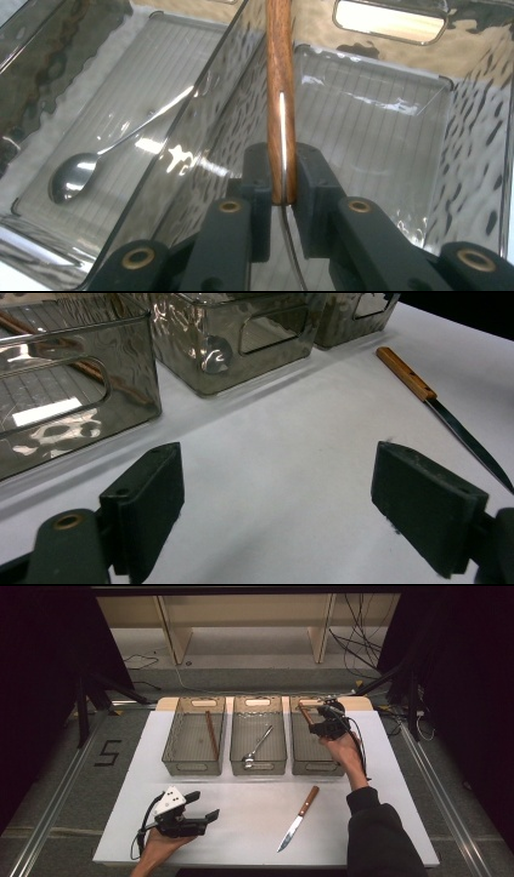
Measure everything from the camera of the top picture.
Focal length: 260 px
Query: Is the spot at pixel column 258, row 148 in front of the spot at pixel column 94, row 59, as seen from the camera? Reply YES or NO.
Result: YES
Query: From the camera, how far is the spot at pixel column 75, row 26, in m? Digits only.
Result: 0.239
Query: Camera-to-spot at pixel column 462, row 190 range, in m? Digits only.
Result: 0.161
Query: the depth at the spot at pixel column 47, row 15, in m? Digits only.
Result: 0.219
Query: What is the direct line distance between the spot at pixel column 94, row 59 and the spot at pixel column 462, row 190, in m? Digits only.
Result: 0.329
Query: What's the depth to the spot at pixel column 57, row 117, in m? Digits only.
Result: 0.243
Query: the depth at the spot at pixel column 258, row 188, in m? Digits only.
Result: 0.074
